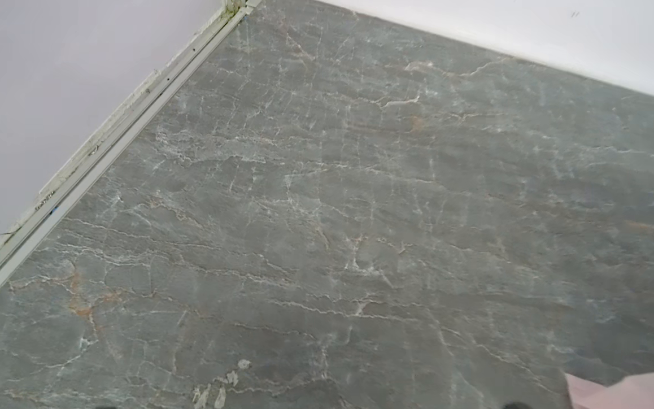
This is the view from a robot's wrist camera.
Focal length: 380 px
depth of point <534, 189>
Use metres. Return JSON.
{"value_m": 0.339}
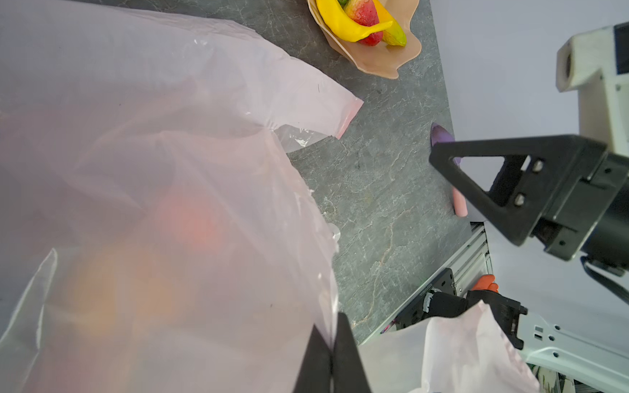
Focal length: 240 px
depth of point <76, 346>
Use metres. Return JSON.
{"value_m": 0.198}
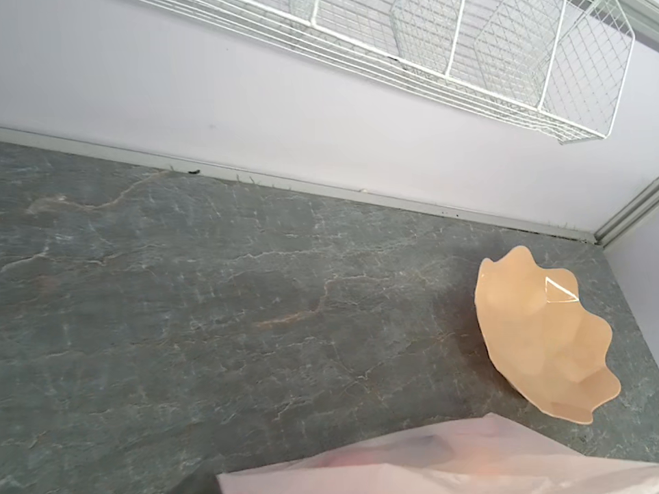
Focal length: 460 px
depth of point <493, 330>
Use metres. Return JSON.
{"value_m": 0.633}
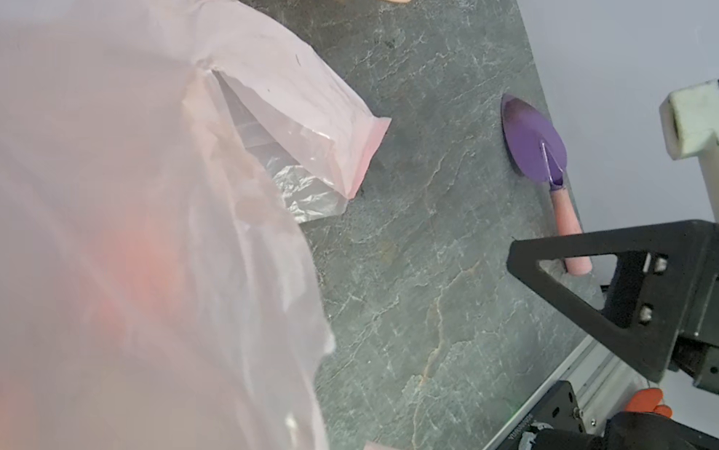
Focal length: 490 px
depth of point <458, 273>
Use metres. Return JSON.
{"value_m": 0.477}
